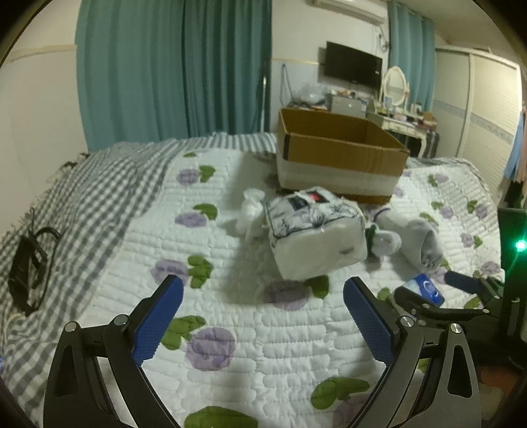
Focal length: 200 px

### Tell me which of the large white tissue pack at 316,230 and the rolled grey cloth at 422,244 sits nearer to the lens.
The large white tissue pack.

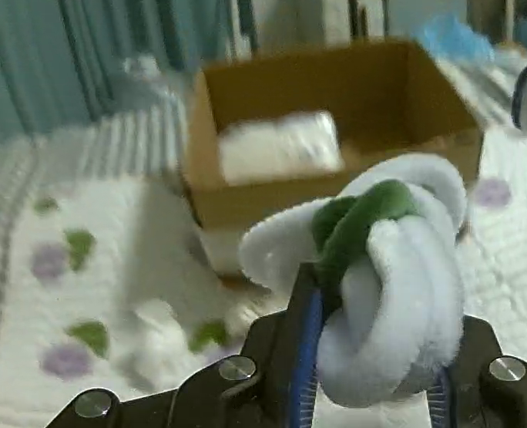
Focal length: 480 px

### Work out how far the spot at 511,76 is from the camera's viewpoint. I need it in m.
0.569m.

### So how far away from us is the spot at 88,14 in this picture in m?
2.013m.

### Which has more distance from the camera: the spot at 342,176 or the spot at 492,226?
The spot at 492,226.

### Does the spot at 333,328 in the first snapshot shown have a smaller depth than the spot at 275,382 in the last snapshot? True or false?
False.

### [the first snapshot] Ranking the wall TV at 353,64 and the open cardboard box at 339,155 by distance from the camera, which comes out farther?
The wall TV.

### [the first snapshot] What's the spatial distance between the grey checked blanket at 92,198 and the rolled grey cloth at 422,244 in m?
0.493m.

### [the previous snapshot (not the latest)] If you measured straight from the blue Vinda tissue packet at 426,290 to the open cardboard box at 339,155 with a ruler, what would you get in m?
0.216m.

